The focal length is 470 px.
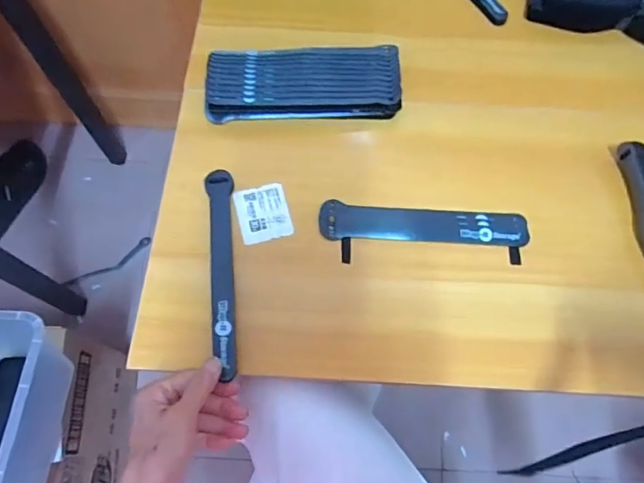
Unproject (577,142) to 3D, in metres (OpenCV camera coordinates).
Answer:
(0.277, -0.108, 0.505)

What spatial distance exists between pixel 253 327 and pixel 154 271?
0.355 feet

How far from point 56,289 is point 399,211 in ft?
2.385

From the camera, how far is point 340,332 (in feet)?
1.408

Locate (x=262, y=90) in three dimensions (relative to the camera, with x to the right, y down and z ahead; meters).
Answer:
(-0.062, -0.157, 0.483)

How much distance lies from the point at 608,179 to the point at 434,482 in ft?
1.987

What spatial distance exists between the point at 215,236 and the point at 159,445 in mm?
186

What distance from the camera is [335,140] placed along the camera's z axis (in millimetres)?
493

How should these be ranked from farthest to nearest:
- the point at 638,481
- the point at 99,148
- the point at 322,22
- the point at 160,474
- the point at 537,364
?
the point at 99,148 > the point at 638,481 > the point at 322,22 > the point at 537,364 > the point at 160,474

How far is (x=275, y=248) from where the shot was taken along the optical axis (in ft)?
1.452

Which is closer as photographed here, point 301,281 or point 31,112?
point 301,281

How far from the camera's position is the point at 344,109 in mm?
492

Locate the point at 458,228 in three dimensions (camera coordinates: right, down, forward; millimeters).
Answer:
(133, -13, 453)

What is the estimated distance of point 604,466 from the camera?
2.755 feet

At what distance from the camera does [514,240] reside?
449mm

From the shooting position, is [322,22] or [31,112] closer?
[322,22]

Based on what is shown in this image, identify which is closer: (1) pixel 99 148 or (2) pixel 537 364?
(2) pixel 537 364

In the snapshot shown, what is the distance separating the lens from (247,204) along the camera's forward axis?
18.14 inches

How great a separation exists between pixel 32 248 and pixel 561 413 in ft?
3.599

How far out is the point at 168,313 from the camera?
0.436 meters

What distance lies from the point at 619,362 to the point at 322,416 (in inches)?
10.46

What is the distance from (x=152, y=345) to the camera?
16.56 inches

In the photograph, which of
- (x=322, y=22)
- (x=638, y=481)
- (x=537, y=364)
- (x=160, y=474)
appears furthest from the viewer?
(x=638, y=481)
